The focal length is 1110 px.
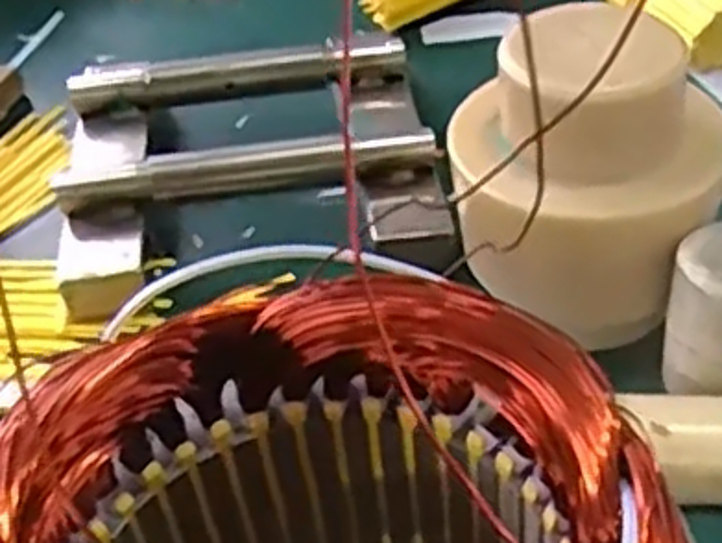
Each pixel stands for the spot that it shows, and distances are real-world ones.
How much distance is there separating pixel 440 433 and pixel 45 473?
8.8cm

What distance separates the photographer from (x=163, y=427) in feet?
0.843

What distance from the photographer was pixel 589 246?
41.6 centimetres

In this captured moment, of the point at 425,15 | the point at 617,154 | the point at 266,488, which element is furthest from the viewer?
the point at 425,15

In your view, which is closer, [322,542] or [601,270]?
[322,542]

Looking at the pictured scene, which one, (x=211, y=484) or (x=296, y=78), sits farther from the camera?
(x=296, y=78)

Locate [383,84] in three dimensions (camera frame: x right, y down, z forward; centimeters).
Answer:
(1.2, -10.3, 61.6)

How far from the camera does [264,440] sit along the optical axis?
269 millimetres

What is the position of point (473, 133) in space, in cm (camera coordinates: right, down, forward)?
(4.6, -5.6, 45.4)

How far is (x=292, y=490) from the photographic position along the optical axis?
28.3 cm

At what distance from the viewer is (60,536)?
0.239 metres

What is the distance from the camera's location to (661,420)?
40.3 centimetres

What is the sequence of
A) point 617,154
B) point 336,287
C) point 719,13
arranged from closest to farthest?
point 336,287 → point 617,154 → point 719,13

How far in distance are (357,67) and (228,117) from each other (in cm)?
8.1

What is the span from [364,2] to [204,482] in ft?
1.586

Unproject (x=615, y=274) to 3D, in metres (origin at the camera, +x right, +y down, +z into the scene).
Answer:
(0.100, 0.001, 0.428)

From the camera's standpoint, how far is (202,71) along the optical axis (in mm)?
597

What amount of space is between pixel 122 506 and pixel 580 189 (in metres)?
0.232

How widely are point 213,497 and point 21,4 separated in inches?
24.27

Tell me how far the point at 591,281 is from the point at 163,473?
0.741 feet

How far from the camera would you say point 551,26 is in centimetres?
43.5

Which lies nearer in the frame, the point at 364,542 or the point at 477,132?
the point at 364,542

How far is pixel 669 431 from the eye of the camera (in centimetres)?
39.7
